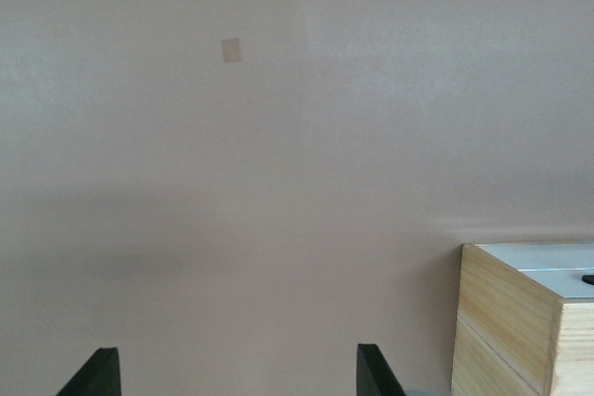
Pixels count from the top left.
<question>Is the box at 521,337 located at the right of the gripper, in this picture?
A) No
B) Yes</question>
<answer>B) Yes</answer>
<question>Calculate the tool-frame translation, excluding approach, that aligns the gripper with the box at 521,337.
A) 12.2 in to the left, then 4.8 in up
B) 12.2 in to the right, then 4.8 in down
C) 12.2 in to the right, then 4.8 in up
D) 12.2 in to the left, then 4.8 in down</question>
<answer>B) 12.2 in to the right, then 4.8 in down</answer>
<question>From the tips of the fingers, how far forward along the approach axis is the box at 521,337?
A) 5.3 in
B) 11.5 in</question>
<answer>B) 11.5 in</answer>
